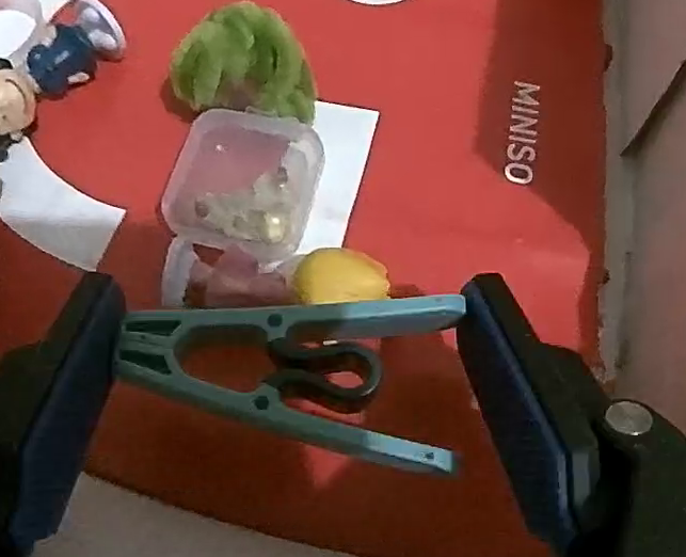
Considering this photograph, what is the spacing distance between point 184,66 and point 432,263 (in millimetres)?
78

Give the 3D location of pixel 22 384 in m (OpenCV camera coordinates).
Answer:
(-0.042, 0.016, 0.081)

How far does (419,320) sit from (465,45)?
103mm

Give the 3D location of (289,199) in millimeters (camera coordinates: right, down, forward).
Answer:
(-12, -18, 146)

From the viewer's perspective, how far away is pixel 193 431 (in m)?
0.136

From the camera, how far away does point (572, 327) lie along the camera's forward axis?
147 mm

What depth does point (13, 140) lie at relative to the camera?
16.0cm

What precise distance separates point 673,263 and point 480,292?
5.3 cm

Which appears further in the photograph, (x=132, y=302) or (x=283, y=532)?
(x=132, y=302)

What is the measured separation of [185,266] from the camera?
0.136 meters

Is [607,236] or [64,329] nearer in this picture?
[64,329]

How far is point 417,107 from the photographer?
17.4cm

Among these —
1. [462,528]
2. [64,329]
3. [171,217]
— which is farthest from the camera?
[171,217]

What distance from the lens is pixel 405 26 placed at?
185mm

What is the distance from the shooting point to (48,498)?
7.5 centimetres

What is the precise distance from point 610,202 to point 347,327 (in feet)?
0.289

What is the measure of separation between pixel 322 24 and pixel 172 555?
0.151 meters

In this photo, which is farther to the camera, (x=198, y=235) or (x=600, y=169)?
(x=600, y=169)

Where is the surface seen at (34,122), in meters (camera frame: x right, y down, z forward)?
(-0.087, -0.041, 0.167)

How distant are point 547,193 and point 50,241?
0.417ft

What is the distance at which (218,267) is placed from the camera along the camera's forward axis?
0.137 metres

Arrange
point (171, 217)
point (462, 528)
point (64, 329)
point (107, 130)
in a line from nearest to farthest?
1. point (64, 329)
2. point (462, 528)
3. point (171, 217)
4. point (107, 130)

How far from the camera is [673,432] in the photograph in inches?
3.02
